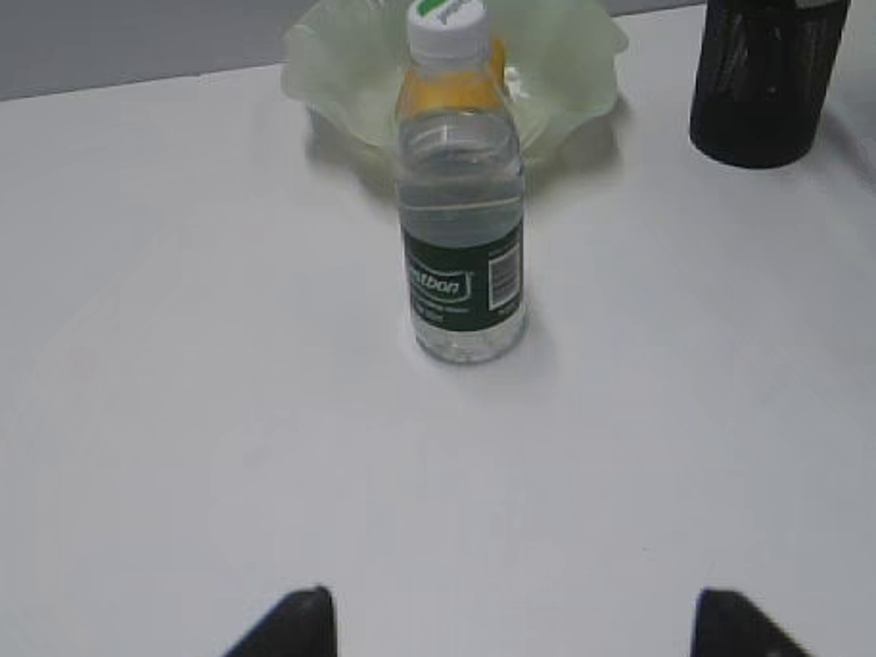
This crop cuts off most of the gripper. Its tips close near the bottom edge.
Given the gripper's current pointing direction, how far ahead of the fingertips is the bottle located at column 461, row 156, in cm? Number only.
30.5
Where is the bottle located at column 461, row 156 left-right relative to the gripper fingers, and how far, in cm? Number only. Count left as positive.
+1.6
